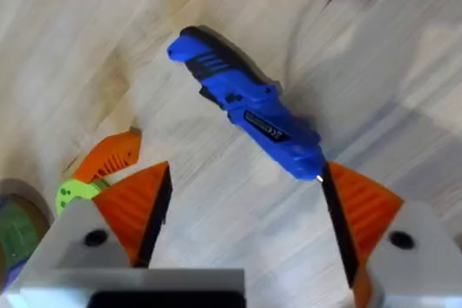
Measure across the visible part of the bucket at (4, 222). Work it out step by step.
Physical size ~ 13.5 cm
Edges: (3, 195), (3, 291)
Apparent size = 291 - 195 = 96 px
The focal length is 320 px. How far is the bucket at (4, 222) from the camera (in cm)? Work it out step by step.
Depth = focal length * physical size / apparent size = 320 * 13.5 / 96 = 45.0 cm
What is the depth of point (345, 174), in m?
0.17
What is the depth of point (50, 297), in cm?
10.0
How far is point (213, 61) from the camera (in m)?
0.32
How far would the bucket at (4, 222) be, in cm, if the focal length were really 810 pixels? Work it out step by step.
Depth = focal length * physical size / apparent size = 810 * 13.5 / 96 = 113.9 cm
